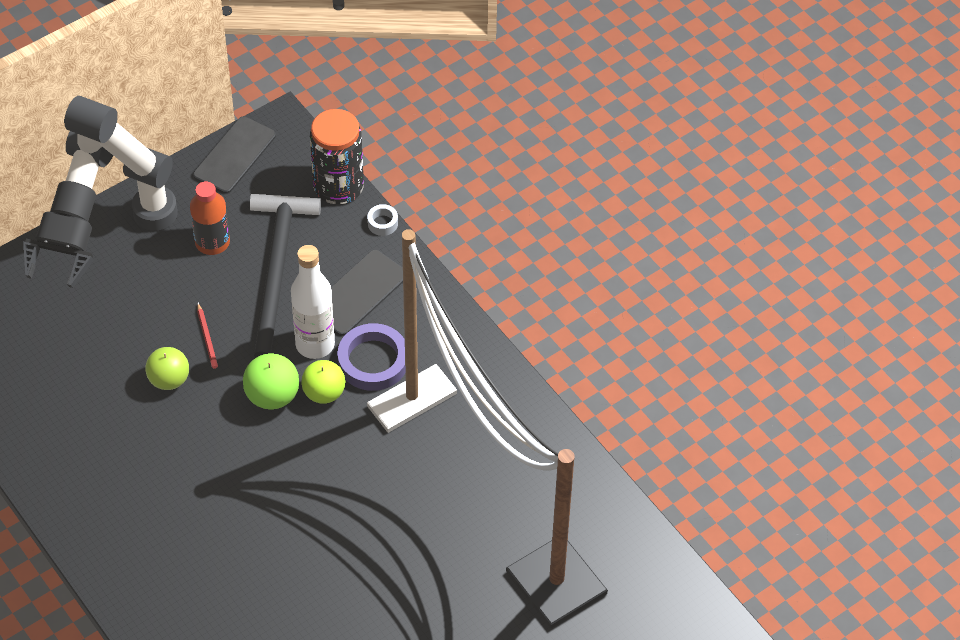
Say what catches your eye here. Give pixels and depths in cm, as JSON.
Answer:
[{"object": "jar", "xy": [336, 156], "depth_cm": 377.1}, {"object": "bottle", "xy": [209, 220], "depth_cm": 374.6}]

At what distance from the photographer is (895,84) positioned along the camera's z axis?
4.881m

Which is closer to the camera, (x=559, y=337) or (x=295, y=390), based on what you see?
(x=295, y=390)

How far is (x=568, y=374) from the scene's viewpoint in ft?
14.693

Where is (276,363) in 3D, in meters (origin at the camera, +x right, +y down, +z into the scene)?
(-0.301, 0.064, 3.614)

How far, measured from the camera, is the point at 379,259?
3807 mm

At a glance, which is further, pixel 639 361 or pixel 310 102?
pixel 310 102

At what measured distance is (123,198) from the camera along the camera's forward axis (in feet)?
12.731

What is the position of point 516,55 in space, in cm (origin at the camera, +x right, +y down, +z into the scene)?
(7.4, -53.3, 491.4)

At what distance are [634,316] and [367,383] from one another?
1006 mm

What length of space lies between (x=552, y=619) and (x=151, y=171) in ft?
3.062

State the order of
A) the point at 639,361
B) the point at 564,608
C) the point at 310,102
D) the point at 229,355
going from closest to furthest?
the point at 564,608 → the point at 229,355 → the point at 639,361 → the point at 310,102

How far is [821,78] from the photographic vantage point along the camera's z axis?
488.8 centimetres

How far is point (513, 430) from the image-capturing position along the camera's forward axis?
10.963 feet

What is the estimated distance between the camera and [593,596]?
11.374 ft

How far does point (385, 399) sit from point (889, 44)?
1750 mm

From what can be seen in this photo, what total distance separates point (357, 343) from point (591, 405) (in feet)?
2.715

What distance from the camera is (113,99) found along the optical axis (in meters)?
4.118
